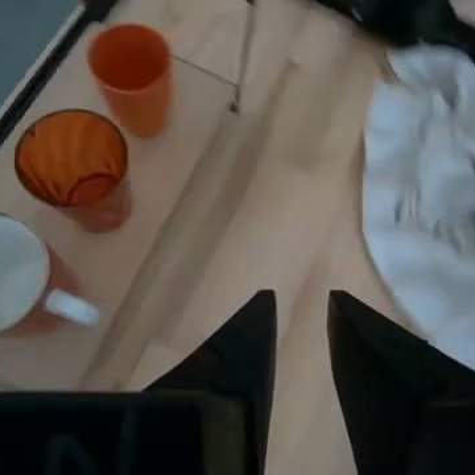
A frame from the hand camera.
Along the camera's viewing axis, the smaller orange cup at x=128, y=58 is 43.4 cm out.
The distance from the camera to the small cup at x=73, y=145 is 38.4 cm.
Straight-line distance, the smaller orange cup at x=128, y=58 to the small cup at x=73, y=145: 11.7 cm.
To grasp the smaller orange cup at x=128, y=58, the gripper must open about 7.4 cm.
